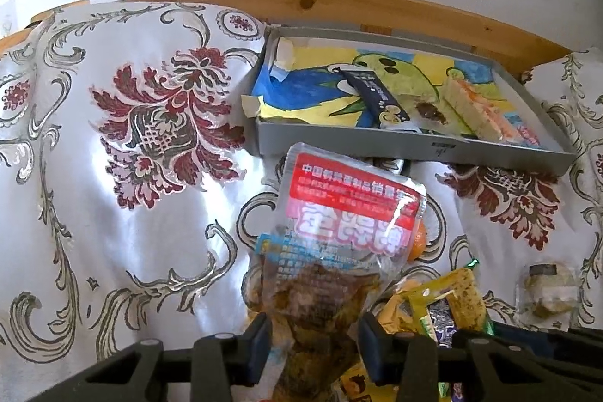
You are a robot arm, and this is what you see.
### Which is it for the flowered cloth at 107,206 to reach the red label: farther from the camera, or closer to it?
Closer.

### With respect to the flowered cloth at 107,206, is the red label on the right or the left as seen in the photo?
Right.

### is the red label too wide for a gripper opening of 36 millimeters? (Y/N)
N.

